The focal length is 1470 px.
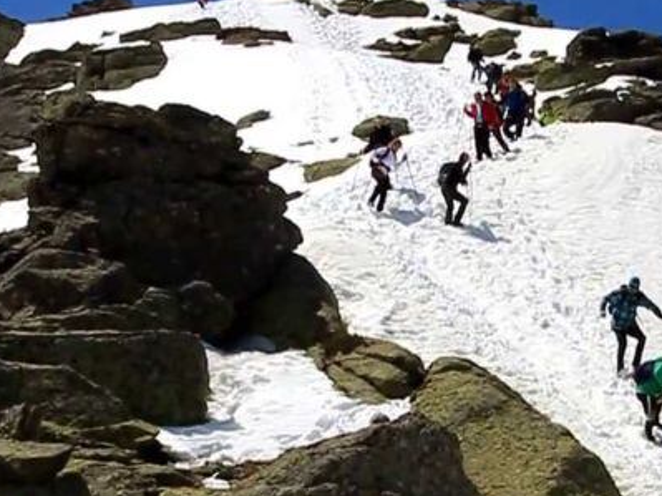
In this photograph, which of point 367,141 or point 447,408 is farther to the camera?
point 367,141

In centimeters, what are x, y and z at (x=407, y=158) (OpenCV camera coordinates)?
(222, -261, 4260)

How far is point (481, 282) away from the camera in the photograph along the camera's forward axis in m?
32.8

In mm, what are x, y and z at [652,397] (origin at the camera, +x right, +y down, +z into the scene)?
(5579, 2591, 25160)

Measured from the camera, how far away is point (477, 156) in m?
43.3

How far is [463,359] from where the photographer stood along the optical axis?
2518cm

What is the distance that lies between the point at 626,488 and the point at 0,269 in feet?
40.0

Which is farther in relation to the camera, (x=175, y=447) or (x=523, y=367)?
(x=523, y=367)

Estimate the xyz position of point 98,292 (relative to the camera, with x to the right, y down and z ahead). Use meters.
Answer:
(-3.95, 0.76, 25.20)

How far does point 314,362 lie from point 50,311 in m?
4.64

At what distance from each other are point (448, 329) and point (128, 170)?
23.3ft

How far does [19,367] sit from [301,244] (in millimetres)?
11836

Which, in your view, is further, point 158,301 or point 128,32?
point 128,32

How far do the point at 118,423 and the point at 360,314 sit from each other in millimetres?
9937

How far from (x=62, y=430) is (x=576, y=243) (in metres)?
19.6

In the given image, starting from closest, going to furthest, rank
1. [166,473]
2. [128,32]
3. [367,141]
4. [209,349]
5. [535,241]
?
1. [166,473]
2. [209,349]
3. [535,241]
4. [367,141]
5. [128,32]

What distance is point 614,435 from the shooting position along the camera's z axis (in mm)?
25179

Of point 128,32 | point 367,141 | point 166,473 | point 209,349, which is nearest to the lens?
point 166,473

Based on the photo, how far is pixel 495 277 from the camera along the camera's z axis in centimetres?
3322

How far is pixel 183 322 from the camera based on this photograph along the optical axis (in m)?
26.0

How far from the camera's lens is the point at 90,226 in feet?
90.2

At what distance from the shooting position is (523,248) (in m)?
35.6

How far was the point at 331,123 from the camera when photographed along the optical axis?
51.1 m
